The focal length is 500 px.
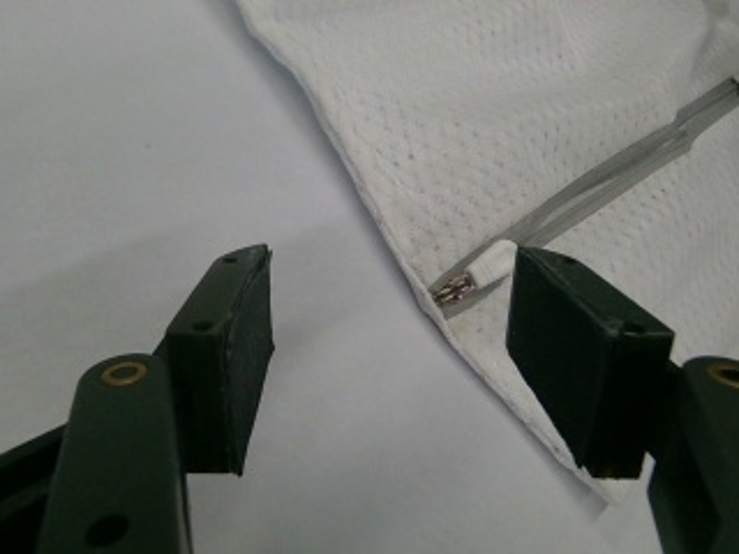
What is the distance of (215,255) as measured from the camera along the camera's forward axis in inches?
5.57

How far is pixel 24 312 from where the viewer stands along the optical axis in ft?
0.39

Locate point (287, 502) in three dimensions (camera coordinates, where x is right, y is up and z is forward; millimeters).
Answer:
(-21, -57, 125)

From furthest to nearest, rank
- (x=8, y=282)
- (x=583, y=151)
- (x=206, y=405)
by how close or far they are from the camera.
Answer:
(x=583, y=151) > (x=8, y=282) > (x=206, y=405)

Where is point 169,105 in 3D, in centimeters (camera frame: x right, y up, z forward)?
(-6.2, 5.3, 15.2)

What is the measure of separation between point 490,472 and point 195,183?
12.3 cm

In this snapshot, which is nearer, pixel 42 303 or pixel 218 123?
pixel 42 303

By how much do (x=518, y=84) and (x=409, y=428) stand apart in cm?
15.3

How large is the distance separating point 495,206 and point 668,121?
0.13 m

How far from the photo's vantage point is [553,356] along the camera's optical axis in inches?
3.56

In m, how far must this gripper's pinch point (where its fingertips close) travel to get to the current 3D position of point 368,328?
0.04

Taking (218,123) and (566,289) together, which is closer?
(566,289)

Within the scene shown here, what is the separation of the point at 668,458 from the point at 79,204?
0.14 metres

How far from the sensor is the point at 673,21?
28.2 centimetres

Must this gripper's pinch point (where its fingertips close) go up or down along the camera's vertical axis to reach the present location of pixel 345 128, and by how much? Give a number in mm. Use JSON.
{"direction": "up", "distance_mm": 53}

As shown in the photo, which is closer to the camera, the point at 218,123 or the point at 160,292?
the point at 160,292

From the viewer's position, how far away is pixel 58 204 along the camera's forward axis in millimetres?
129

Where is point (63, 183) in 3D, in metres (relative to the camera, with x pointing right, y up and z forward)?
(-0.084, 0.026, 0.132)

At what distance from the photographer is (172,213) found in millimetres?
141

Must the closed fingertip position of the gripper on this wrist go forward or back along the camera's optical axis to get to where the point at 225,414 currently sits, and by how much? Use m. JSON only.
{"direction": "back", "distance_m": 0.039}

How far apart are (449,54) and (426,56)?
0.01 metres

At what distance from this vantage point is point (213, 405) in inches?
2.85

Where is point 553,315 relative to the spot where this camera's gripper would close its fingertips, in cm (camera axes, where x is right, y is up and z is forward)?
(2.9, -0.5, -2.2)

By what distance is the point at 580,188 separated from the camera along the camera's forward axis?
20.9cm

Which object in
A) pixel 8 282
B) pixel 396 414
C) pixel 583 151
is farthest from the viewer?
pixel 583 151

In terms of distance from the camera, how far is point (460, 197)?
0.18 meters

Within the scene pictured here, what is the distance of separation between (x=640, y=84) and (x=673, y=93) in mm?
26
